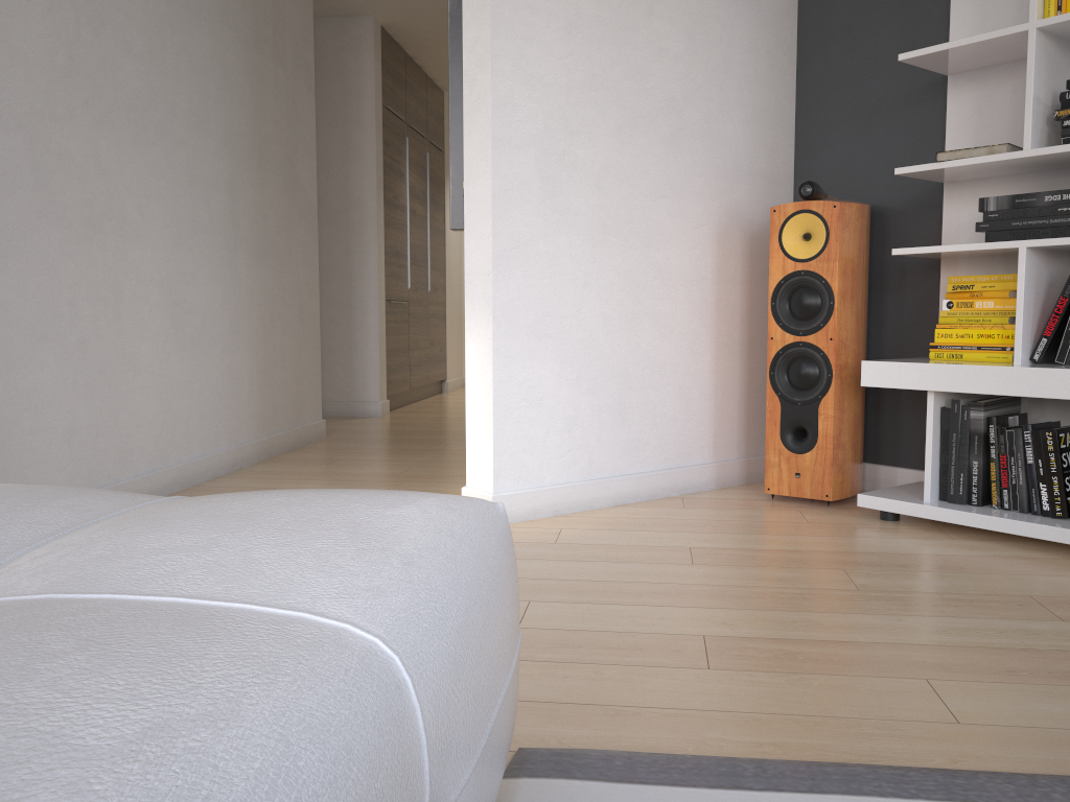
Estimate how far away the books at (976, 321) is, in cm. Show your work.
Opposite edges: (938, 321), (1015, 320)
Physical size ≈ 23.8 cm
Apparent size = sqrt((1015 - 938)^2 + (321 - 320)^2) = 77 px
Focal length ≈ 930 px
Distance from the camera = focal length * physical size / apparent size = 930 * 23.8 / 77 = 287.5 cm
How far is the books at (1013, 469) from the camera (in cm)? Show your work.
Opposite edges: (1010, 428), (1015, 511)
Physical size ≈ 24.2 cm
Apparent size = sqrt((1015 - 1010)^2 + (511 - 428)^2) = 83 px
Distance from the camera = focal length * physical size / apparent size = 930 * 24.2 / 83 = 271.2 cm
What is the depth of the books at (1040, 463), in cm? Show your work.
Opposite edges: (1042, 422), (1042, 515)
Physical size ≈ 26.8 cm
Apparent size = 515 - 422 = 93 px
Distance from the camera = focal length * physical size / apparent size = 930 * 26.8 / 93 = 268.0 cm
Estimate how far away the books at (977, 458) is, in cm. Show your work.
Opposite edges: (985, 398), (982, 505)
Physical size ≈ 32.8 cm
Apparent size = sqrt((985 - 982)^2 + (505 - 398)^2) = 107 px
Distance from the camera = focal length * physical size / apparent size = 930 * 32.8 / 107 = 285.1 cm
